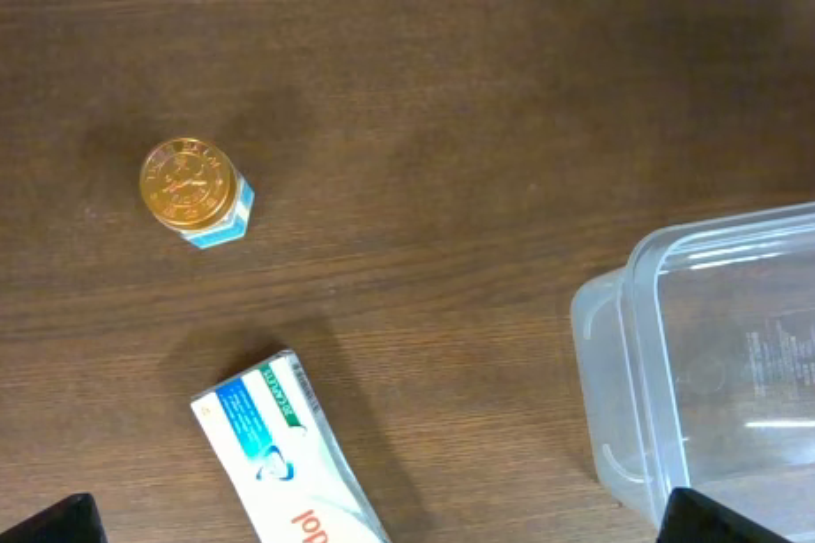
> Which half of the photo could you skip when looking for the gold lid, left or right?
Right.
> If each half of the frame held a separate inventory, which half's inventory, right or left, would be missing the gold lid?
Right.
